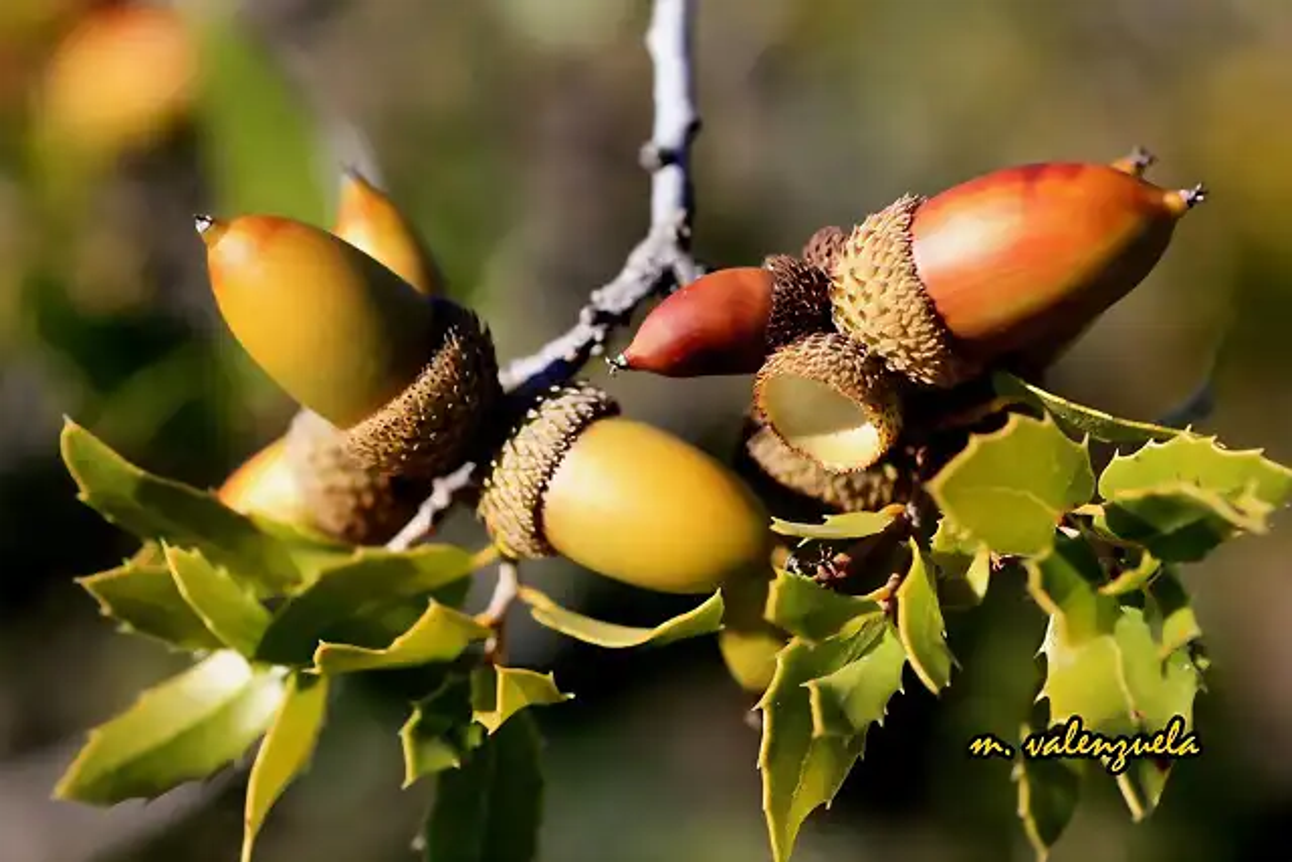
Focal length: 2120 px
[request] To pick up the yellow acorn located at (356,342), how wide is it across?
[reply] 0.013m
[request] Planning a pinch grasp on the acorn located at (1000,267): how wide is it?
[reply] 0.015m
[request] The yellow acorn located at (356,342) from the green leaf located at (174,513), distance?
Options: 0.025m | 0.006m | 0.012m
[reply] 0.025m
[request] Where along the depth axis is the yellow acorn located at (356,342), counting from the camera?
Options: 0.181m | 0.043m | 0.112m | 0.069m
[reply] 0.181m
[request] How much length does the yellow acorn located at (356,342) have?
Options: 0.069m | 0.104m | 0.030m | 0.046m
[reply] 0.030m
